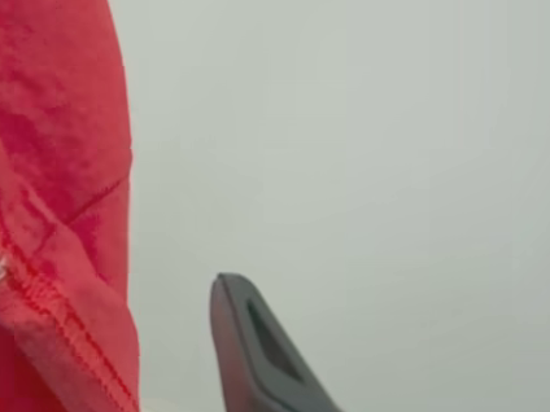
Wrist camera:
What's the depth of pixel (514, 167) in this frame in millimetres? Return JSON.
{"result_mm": 625}
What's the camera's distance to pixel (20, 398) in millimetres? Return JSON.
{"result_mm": 116}
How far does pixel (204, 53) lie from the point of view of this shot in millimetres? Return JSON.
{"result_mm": 691}
